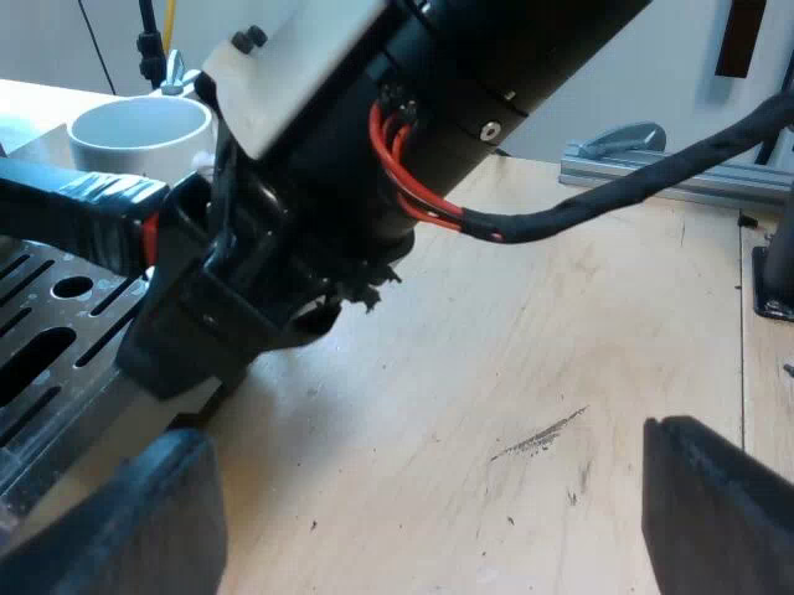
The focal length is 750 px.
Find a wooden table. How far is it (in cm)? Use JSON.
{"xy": [496, 360], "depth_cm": 41.8}
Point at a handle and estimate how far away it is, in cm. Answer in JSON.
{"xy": [75, 205], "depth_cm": 22.9}
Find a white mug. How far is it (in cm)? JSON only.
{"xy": [137, 130], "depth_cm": 47.4}
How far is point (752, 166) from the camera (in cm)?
57.7
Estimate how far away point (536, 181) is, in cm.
59.8
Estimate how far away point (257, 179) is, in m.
0.20
